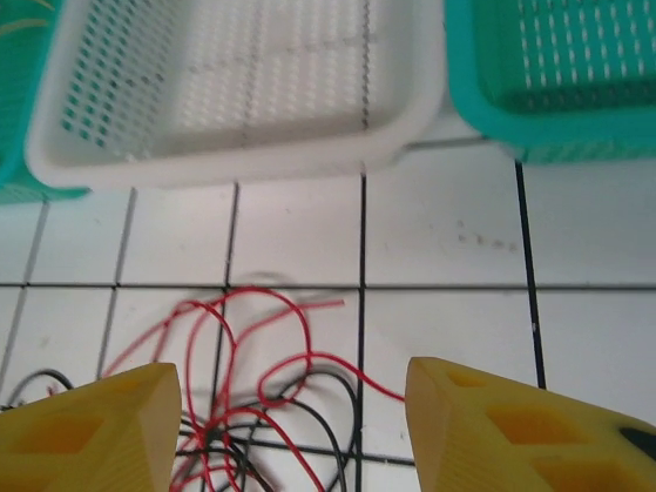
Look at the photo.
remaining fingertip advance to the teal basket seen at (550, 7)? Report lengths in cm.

Approx. 28.6 cm

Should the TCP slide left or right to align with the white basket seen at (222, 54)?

Left

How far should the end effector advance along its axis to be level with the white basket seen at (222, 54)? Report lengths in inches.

Approx. 14.5 in

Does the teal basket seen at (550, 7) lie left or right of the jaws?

Right

